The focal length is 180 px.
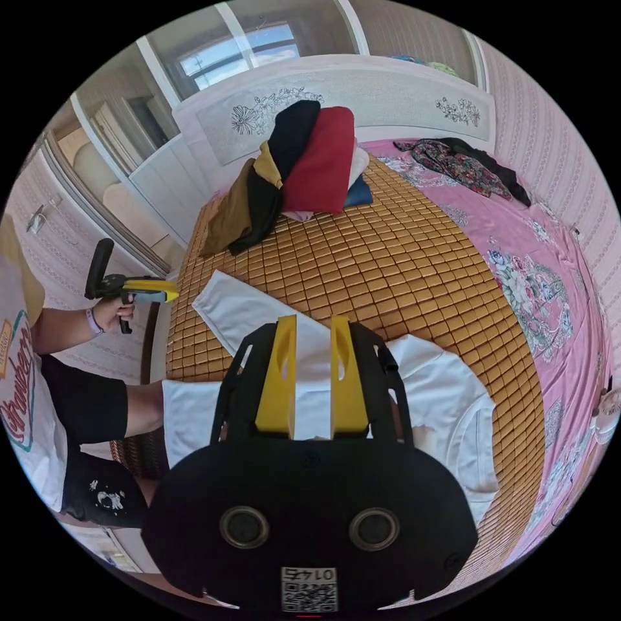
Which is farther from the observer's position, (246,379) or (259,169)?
(259,169)

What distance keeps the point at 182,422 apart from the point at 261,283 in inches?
12.87

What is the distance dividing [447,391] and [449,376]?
0.022 metres

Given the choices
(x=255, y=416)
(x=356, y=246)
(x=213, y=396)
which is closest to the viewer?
(x=255, y=416)

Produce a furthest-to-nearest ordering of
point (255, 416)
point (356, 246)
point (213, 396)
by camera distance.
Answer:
point (356, 246)
point (213, 396)
point (255, 416)

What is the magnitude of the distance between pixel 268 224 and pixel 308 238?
0.093m

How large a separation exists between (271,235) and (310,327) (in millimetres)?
263

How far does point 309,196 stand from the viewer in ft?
1.097

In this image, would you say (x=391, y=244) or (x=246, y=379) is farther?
(x=391, y=244)

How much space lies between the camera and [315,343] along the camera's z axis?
0.283 meters

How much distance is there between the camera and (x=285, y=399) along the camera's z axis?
0.220 ft

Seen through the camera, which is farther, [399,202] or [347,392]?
[399,202]

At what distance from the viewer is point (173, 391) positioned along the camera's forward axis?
29.7 cm

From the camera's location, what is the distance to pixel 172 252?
1.388m

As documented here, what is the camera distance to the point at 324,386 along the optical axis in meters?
0.254

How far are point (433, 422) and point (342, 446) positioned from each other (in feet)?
0.824

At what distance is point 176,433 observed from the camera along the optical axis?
0.855ft

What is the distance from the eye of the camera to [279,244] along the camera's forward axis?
0.391 m

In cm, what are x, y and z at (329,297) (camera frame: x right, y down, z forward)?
(3.0, -3.3, 31.0)

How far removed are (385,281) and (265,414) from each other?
29.8 cm

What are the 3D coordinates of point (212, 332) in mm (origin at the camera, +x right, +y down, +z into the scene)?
(-198, 31, 330)

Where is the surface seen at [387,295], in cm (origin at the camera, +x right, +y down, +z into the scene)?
(12.7, -3.7, 29.1)

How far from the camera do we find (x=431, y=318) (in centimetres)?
26.1
